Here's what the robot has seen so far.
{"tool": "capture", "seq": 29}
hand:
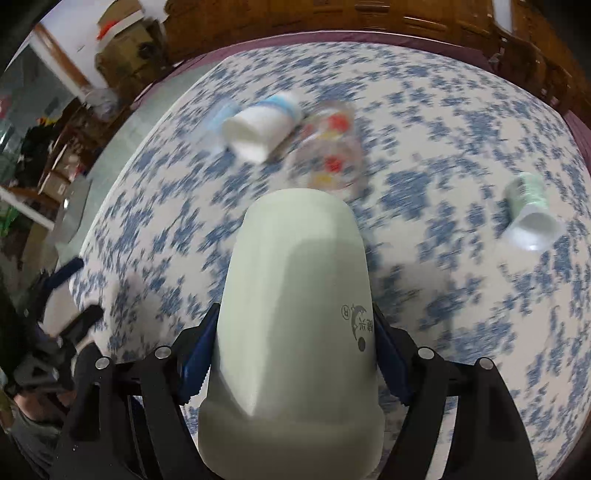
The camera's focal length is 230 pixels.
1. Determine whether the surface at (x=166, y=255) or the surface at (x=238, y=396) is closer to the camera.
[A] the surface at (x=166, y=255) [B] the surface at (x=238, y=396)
B
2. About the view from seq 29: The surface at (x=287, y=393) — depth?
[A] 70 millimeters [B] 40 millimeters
A
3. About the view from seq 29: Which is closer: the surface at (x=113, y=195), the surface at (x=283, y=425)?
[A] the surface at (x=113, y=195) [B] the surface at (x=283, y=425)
B
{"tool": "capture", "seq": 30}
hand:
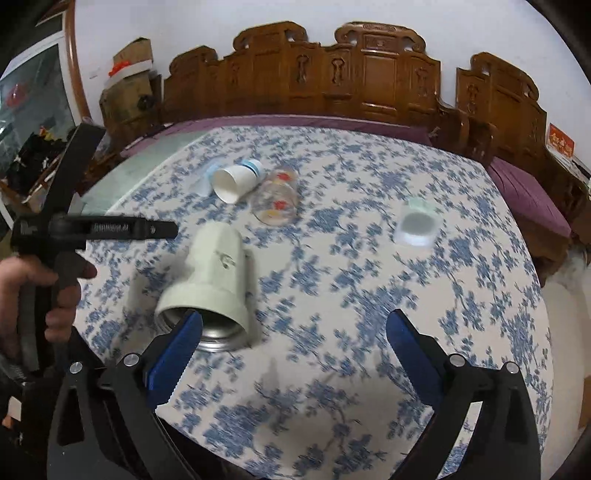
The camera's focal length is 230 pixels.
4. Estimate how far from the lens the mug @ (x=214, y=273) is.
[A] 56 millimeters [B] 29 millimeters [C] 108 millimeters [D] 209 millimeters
D
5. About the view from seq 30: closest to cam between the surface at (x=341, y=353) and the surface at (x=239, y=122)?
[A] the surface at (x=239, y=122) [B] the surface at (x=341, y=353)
B
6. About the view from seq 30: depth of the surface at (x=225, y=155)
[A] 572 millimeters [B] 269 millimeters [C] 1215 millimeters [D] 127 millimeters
A
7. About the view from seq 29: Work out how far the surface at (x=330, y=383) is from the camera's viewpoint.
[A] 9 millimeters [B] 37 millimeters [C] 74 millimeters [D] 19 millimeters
C
